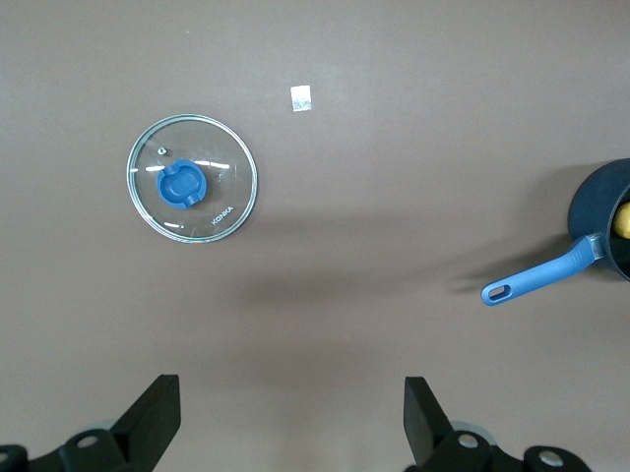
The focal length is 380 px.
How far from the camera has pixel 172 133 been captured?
49.5 cm

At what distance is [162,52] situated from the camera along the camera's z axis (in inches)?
18.69

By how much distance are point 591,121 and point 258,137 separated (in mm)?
453

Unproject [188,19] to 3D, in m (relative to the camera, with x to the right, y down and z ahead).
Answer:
(-0.160, -0.273, 0.467)

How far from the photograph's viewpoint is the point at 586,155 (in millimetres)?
527

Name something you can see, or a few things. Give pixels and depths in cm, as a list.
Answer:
- small white tag [302, 98]: 49.4 cm

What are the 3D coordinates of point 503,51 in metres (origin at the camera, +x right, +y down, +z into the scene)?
(0.241, -0.245, 0.491)

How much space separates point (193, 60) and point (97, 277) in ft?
1.075

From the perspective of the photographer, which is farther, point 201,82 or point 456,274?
point 456,274

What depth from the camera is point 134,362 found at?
0.575 meters

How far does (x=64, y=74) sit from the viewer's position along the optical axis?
1.561 feet

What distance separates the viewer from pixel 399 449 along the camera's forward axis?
63.1cm

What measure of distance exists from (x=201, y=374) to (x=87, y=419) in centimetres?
20.0

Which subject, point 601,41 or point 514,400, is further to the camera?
point 514,400

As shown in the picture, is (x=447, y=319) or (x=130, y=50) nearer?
(x=130, y=50)

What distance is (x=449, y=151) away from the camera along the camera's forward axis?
518mm

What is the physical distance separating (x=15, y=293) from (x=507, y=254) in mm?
714

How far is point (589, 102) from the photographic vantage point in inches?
20.10
